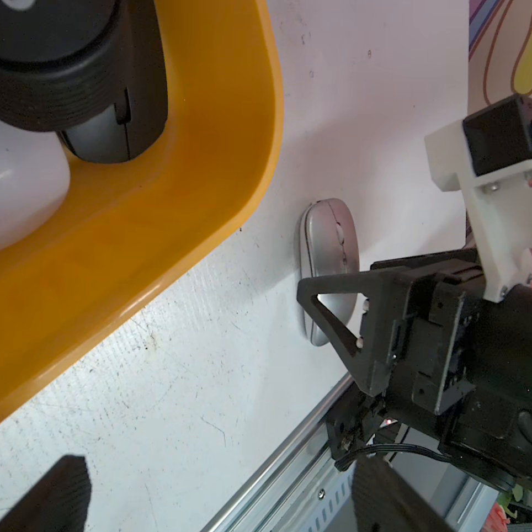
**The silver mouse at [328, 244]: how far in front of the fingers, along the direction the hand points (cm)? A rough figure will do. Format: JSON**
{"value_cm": 18}

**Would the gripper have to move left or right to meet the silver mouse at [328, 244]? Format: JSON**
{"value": "right"}

